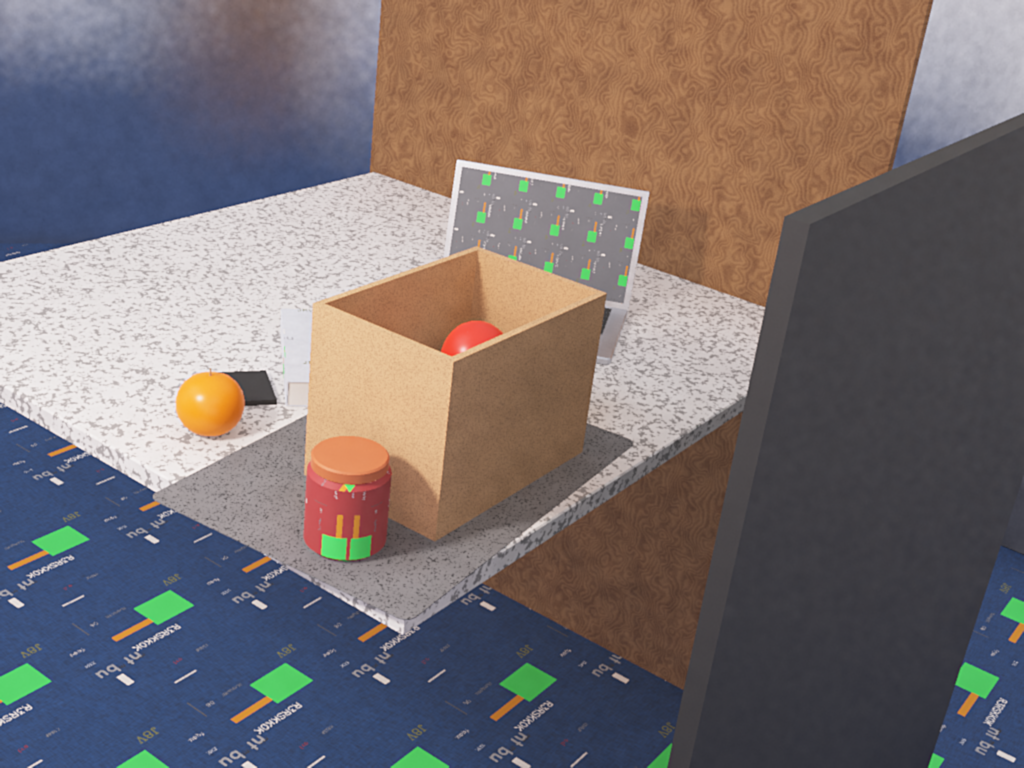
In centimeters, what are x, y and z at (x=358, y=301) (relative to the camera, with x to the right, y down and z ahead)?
(-17.7, -9.5, 148.3)

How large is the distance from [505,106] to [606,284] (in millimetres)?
507

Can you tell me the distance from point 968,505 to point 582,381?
0.58 m

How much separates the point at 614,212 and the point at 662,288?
223 mm

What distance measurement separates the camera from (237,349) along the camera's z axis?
1817 millimetres

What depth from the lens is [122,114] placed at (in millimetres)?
4192

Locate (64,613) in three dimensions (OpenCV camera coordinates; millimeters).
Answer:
(-886, 454, 2553)

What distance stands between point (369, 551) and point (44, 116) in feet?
10.60

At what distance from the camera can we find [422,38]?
8.123 feet

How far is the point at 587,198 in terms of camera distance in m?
2.06

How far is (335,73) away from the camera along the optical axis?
4.34m

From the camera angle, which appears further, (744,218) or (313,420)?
(744,218)

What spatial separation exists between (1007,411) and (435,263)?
2.629 feet

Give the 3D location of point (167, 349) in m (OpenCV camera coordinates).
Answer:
(-0.479, -0.048, 1.792)

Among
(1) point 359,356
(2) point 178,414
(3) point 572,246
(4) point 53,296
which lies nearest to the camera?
(1) point 359,356

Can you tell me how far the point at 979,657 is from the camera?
9.082 ft

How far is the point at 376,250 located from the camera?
223.9 cm

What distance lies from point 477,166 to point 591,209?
0.20m

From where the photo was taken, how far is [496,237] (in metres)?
2.10

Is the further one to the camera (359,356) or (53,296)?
(53,296)

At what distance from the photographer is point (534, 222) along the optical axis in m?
2.08

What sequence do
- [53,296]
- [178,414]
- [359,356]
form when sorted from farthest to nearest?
[53,296], [178,414], [359,356]
